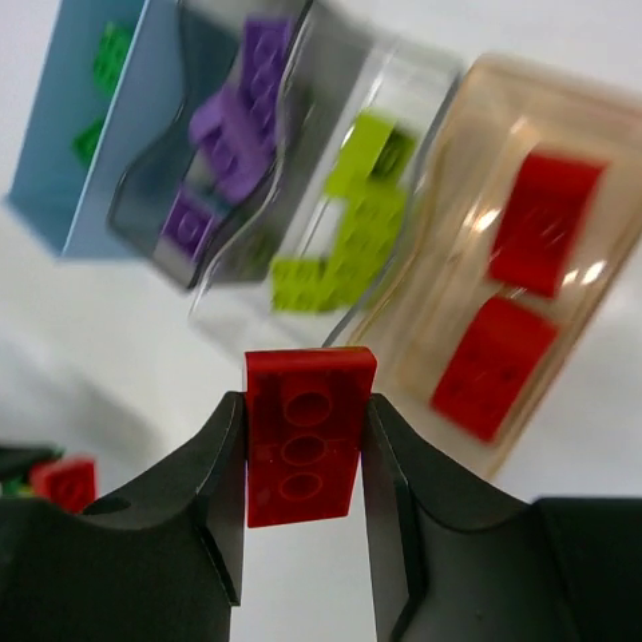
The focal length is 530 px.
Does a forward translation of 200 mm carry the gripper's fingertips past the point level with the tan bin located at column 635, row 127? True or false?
True.

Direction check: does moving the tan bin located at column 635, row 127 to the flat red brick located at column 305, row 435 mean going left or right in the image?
Left.

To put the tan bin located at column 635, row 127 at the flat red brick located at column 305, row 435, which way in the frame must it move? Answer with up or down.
Down.

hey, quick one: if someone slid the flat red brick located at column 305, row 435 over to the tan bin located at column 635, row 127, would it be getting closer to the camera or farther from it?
Farther.

